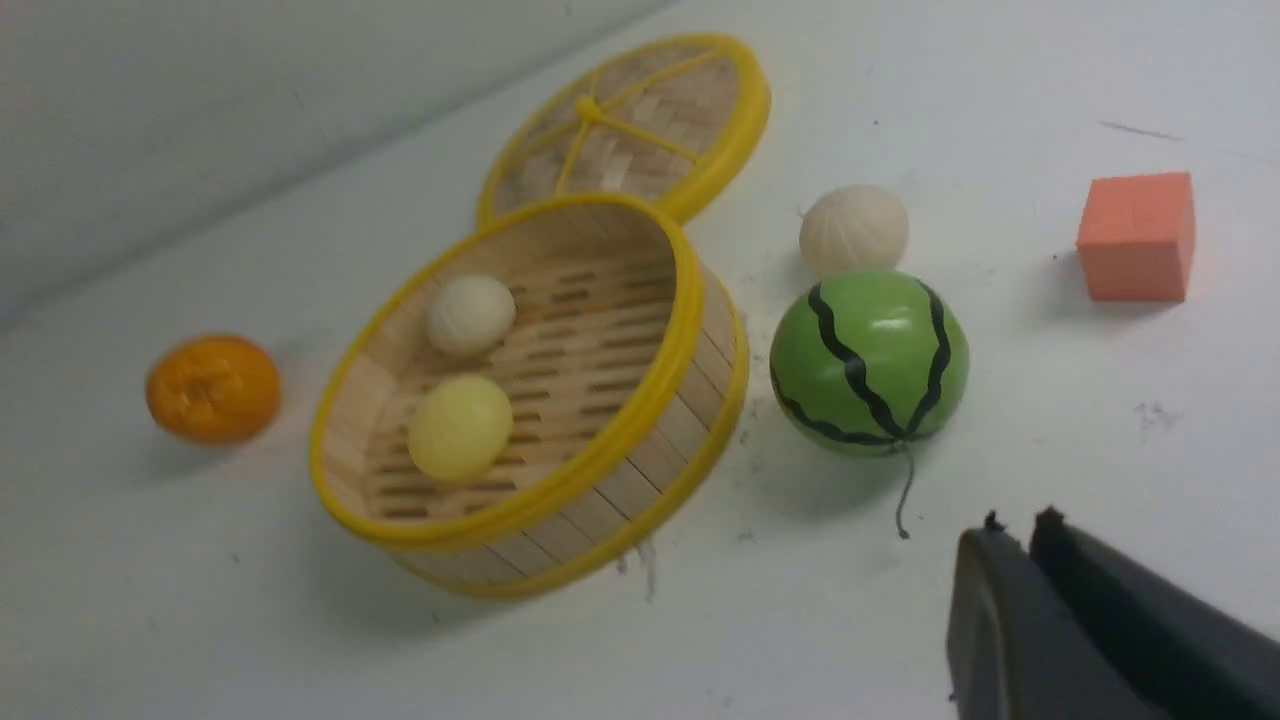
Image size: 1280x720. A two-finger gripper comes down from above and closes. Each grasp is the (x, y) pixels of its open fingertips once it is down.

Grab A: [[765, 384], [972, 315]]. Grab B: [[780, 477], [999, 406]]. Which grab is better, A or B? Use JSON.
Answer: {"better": "A", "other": "slips"}

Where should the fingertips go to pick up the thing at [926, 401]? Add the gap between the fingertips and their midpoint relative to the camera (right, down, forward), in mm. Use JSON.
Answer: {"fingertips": [[767, 412], [977, 320]], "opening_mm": 85, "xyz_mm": [79, -3, 342]}

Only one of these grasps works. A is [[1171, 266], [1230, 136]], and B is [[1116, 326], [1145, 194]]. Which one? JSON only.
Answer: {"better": "B", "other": "finger_hits_object"}

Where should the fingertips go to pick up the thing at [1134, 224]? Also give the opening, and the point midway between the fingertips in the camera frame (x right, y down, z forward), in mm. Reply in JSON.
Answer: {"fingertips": [[1068, 260], [1233, 254]], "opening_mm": 56, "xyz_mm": [184, -45, 344]}

